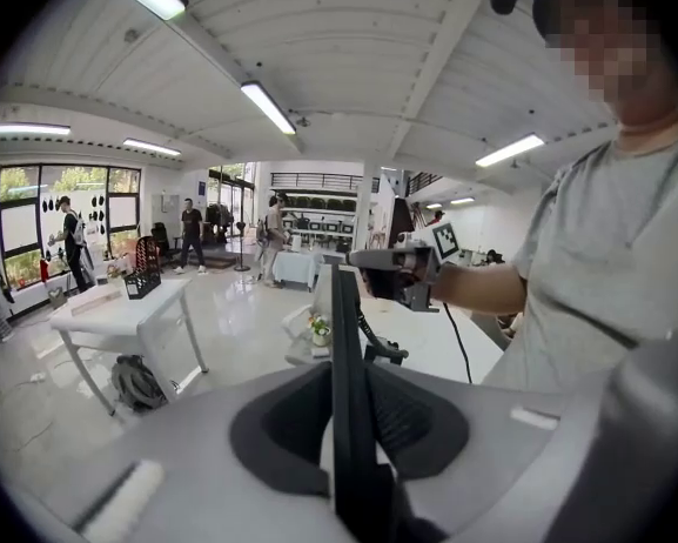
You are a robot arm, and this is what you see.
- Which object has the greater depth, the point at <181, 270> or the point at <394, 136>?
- The point at <181, 270>
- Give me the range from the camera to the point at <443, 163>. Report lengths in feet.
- 10.4 ft
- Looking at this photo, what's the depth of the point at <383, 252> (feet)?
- 0.8 ft
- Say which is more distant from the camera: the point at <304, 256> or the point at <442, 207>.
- The point at <442, 207>
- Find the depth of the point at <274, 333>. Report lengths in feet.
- 5.9 ft
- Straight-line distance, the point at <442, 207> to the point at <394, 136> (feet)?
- 13.5 ft
